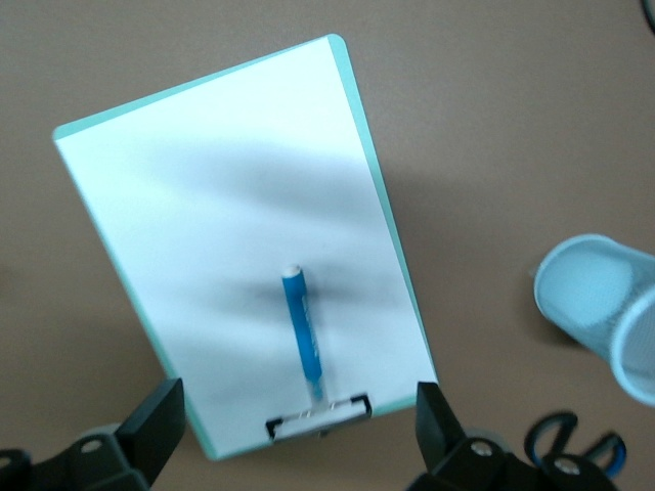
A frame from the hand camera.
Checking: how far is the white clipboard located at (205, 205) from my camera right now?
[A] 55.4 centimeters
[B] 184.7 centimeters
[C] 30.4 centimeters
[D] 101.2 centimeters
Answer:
[C]
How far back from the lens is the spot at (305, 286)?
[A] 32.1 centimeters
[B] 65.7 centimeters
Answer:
[A]
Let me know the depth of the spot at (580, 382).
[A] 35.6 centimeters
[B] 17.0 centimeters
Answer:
[A]
